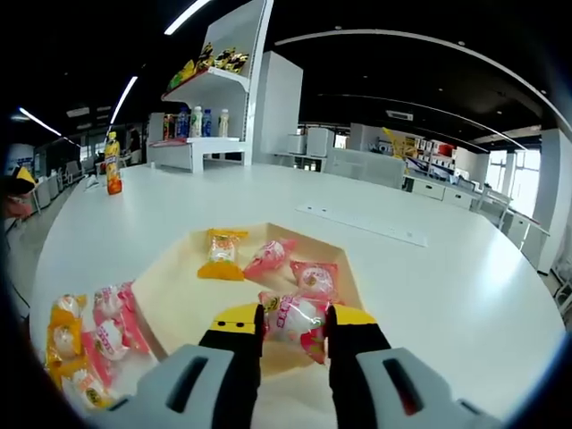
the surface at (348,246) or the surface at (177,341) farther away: surface at (348,246)
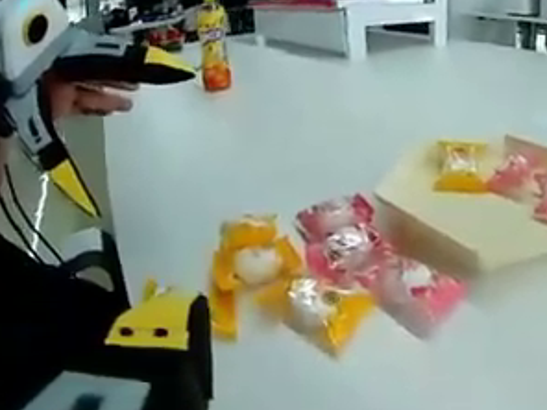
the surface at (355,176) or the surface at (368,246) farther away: surface at (355,176)
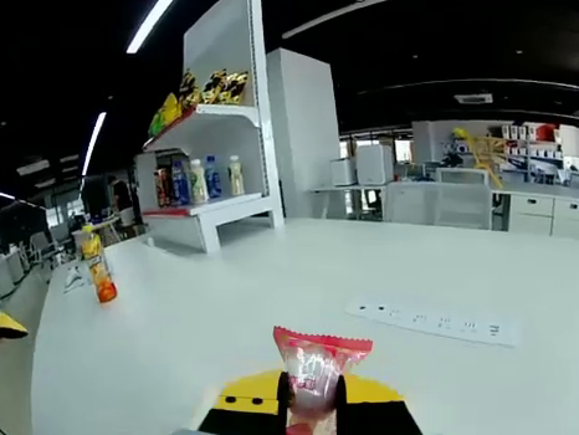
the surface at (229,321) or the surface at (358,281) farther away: surface at (358,281)
